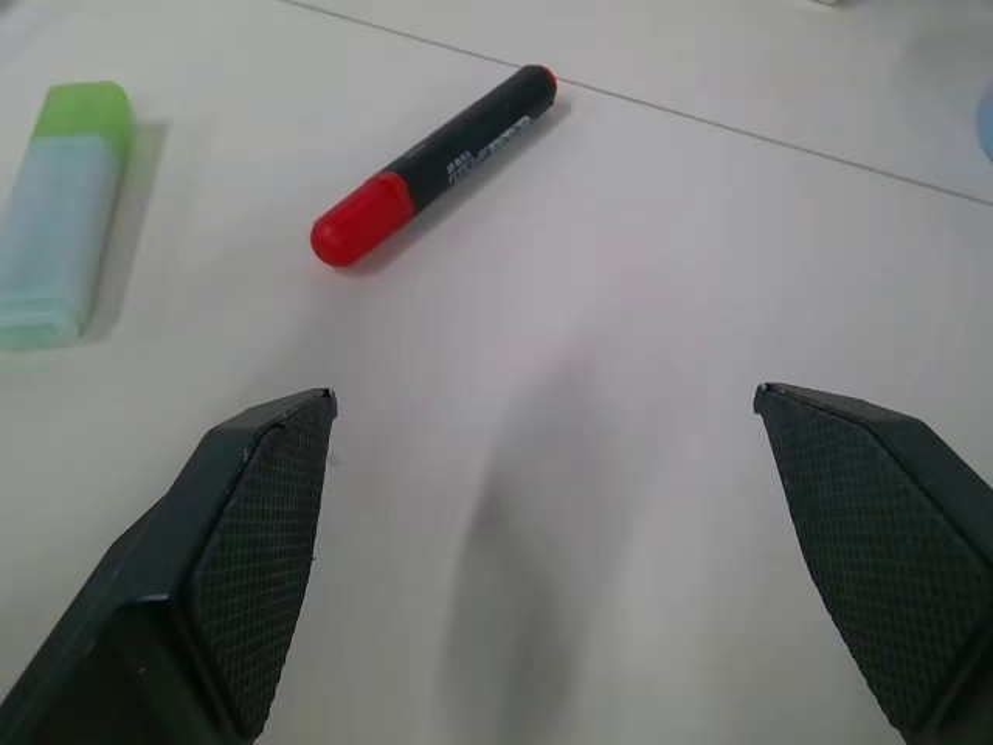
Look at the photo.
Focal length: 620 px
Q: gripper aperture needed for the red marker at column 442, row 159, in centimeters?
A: 1.7 cm
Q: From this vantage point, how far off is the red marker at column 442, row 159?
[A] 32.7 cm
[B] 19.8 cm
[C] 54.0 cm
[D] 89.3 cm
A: [B]
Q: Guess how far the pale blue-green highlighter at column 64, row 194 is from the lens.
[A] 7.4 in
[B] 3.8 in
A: [A]
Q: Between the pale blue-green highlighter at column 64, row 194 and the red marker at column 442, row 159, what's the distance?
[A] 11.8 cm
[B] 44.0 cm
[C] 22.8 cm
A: [A]
